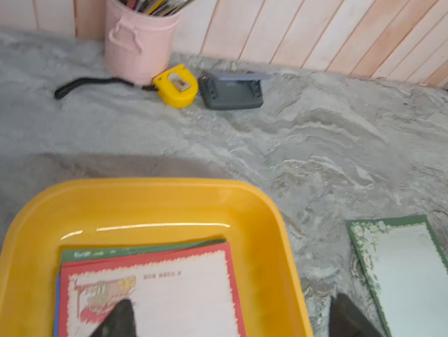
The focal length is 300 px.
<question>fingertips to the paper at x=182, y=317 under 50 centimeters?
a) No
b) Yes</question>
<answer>b) Yes</answer>
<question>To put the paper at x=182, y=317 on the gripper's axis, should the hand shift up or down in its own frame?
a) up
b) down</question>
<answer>b) down</answer>
